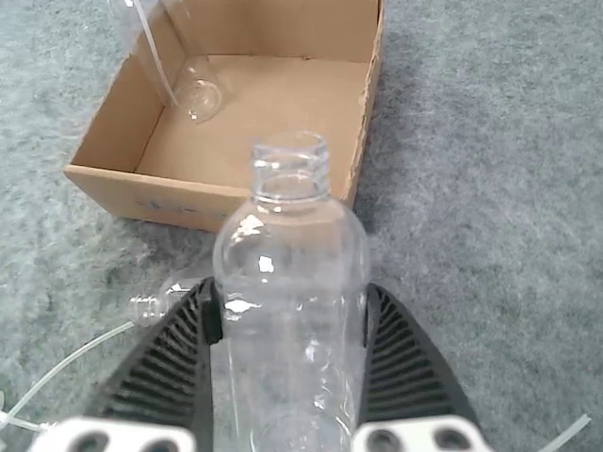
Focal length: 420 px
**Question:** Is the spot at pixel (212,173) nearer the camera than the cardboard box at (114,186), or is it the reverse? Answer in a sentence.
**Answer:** The cardboard box at (114,186) is in front.

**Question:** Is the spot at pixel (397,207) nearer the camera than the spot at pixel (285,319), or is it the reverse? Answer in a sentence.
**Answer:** The spot at pixel (285,319) is in front.

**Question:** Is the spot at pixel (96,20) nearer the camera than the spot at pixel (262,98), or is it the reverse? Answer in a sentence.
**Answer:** The spot at pixel (262,98) is in front.

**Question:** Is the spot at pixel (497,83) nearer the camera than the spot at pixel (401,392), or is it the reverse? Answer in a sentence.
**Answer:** The spot at pixel (401,392) is in front.

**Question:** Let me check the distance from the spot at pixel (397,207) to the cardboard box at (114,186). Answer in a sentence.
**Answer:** It comes to 15.8cm.

